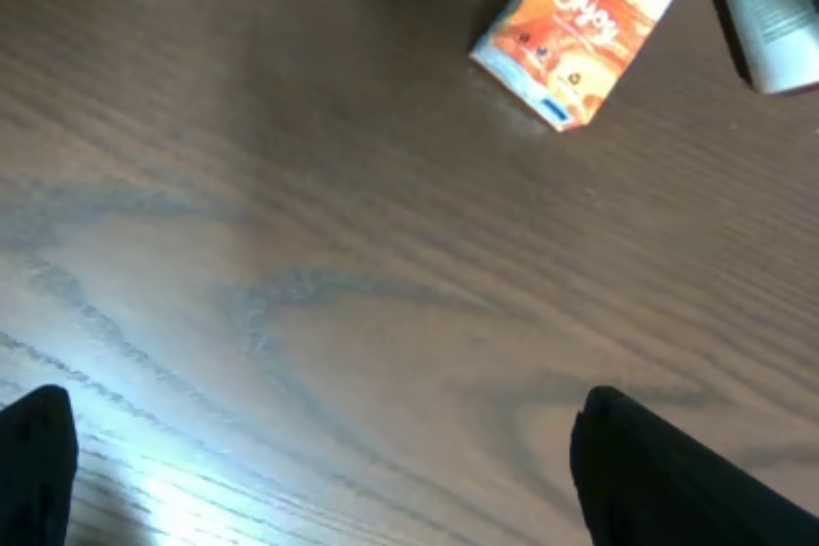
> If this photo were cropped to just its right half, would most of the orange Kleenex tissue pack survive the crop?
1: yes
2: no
1
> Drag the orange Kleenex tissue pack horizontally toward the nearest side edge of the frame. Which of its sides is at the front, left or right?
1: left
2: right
2
